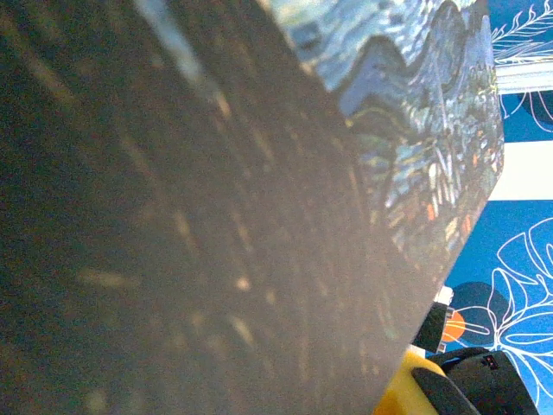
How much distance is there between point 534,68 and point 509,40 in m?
0.111

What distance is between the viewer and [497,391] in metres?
0.204

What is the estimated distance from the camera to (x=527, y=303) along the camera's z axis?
0.590 metres

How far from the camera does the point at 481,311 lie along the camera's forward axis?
603 millimetres

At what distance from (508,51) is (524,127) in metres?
0.148

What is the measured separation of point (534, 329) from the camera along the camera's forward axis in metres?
0.582

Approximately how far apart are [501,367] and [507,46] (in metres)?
0.577

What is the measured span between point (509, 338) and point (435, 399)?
684mm

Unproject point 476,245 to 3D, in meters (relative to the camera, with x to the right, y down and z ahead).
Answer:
(0.370, 0.073, 0.625)

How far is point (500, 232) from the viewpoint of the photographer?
2.035 feet

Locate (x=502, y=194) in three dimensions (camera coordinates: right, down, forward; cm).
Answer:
(42.2, -2.0, 63.0)

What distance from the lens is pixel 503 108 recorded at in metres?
0.654

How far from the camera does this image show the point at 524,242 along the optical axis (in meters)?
0.609

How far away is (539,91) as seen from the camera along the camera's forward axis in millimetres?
641

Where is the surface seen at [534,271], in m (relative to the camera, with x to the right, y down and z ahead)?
(0.457, 0.116, 0.597)

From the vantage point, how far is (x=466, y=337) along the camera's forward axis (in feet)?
1.972

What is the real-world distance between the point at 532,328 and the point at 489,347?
8.0 cm
